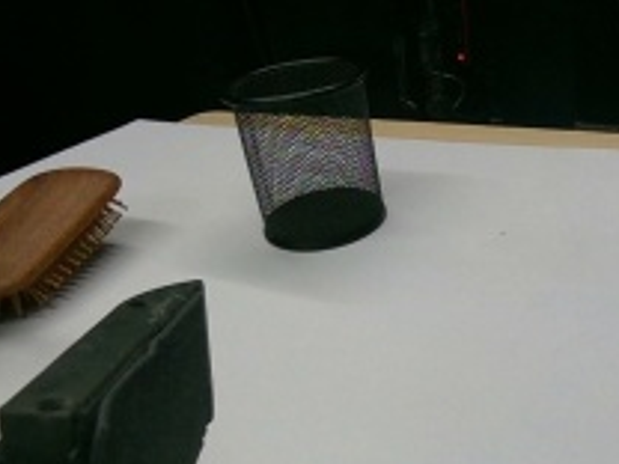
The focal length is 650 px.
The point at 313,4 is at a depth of 1.75 metres.
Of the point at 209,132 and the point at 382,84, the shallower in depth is the point at 209,132.
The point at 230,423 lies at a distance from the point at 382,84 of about 1.77 metres.
